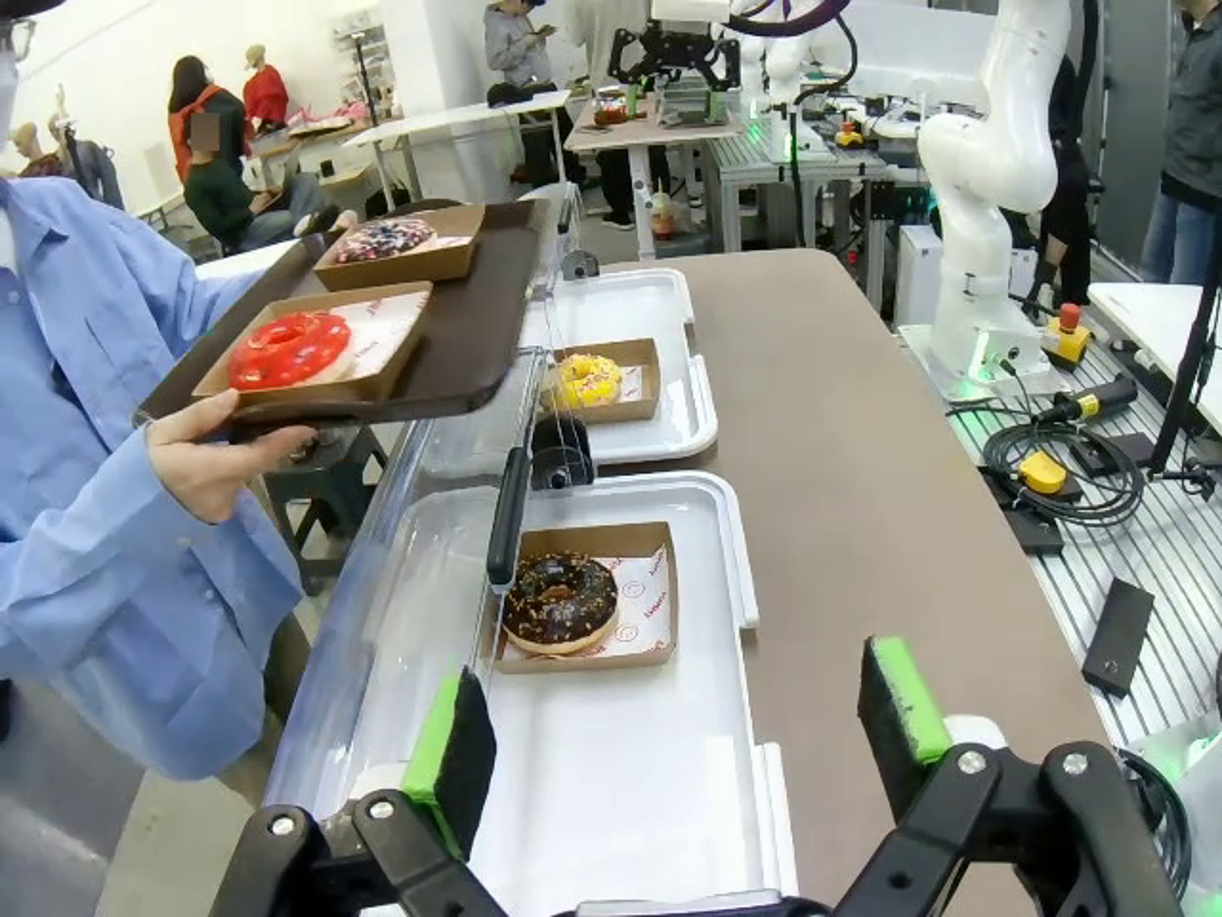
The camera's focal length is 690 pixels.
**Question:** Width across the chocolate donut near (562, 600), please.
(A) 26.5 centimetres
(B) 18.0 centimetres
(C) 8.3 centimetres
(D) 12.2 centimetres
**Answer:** (C)

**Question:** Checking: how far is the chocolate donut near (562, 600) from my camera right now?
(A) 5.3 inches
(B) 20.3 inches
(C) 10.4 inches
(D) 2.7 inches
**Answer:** (B)

